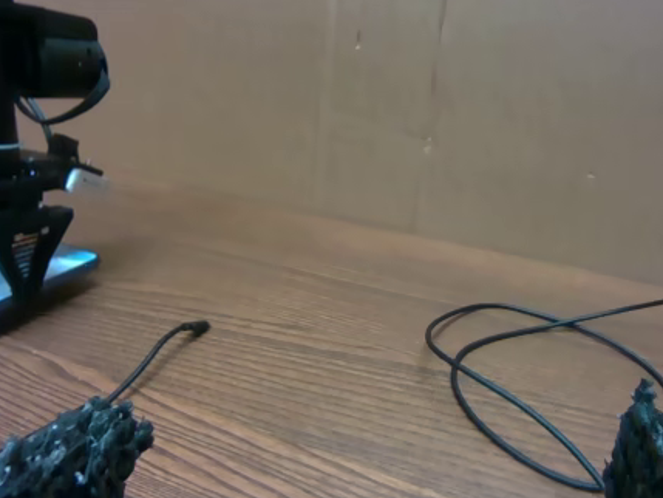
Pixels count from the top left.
camera distance point [210, 75] minus point [149, 478] (centimeters):
39
camera depth of point [73, 42] (centimeters):
42
point [455, 223] z distance from camera (centimeters):
63
viewer distance to point [506, 308] (centimeters):
49
Distance (point [73, 42], point [455, 223]) (centimeters):
44
3D distance between point [149, 478] and point [210, 75] (centimeters):
55
camera range to point [204, 143] (centimeters):
74
